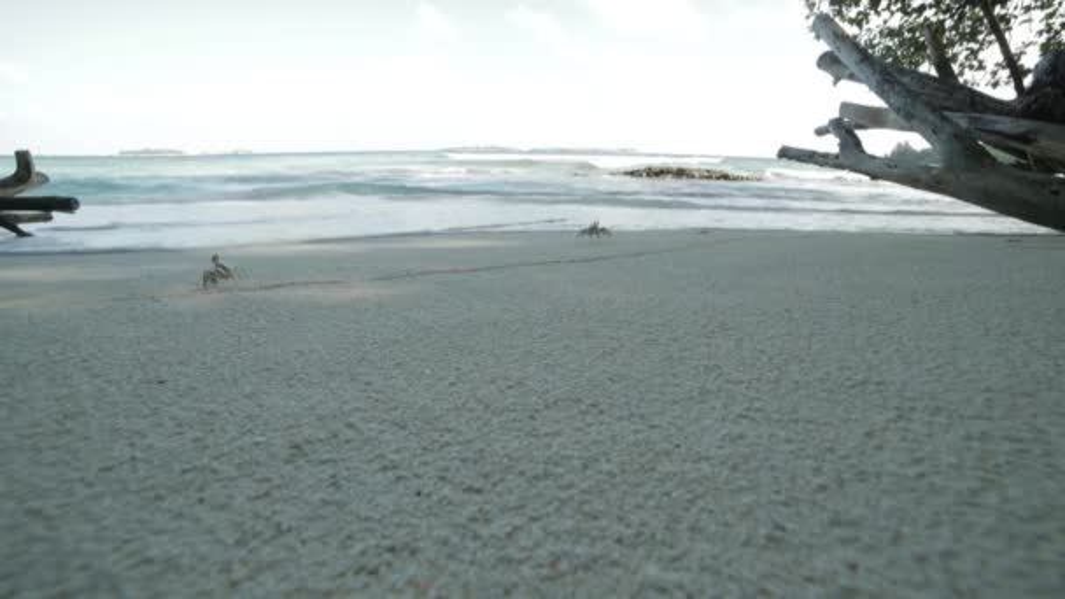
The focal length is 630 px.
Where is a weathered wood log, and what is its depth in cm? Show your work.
Position in the image: (927, 88)
Edge pixels: (818, 60), (1015, 109)
Size in pixels = √((1015 - 818)² + (109 - 60)²) = 203 px
Actual size ≈ 65.0 cm
Distance = focal length · actual size / size in pixels = 630 · 65.0 / 203 = 201.7 cm
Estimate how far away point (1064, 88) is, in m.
1.921
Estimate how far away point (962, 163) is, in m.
1.898
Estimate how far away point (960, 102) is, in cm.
200.6
